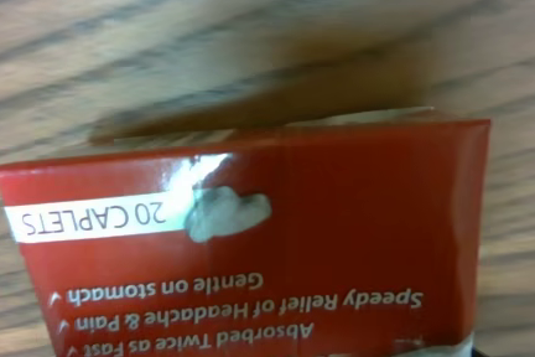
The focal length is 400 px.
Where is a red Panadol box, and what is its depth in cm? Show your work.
Location: (252, 255)
Opposite edges: (31, 276), (474, 271)
Size in the image = √((474 − 31)² + (276 − 271)²) = 443 px
Actual size ≈ 6.8 cm
Distance = focal length × actual size ÷ size in the image = 400 × 6.8 ÷ 443 = 6.1 cm
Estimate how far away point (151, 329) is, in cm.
6.4
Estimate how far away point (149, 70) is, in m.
0.08
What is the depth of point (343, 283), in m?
0.06
